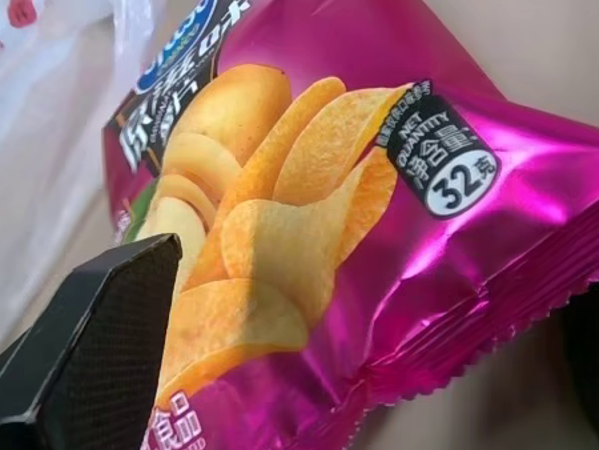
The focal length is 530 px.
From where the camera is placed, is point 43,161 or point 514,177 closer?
point 514,177

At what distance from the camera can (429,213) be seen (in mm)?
79

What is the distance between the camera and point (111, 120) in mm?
192

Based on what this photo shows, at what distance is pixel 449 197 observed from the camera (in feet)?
0.255

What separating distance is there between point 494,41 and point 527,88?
18mm

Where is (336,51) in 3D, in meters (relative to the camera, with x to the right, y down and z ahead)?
(0.008, -0.037, 0.110)

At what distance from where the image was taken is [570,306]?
7.9 cm

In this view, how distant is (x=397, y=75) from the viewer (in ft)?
0.311

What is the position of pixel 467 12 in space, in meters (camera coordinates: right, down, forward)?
(0.042, -0.053, 0.129)

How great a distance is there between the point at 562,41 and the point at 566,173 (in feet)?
0.178

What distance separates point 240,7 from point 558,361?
0.123 metres

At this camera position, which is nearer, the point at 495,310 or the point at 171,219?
the point at 495,310

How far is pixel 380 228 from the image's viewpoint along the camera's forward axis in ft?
0.280

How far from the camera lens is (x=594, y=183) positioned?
0.211ft

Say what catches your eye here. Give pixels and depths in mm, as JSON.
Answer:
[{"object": "crisp packet", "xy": [426, 224], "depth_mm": 79}]

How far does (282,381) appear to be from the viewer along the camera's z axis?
9.3 centimetres

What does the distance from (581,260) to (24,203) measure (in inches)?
10.84

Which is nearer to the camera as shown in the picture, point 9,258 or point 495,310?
point 495,310
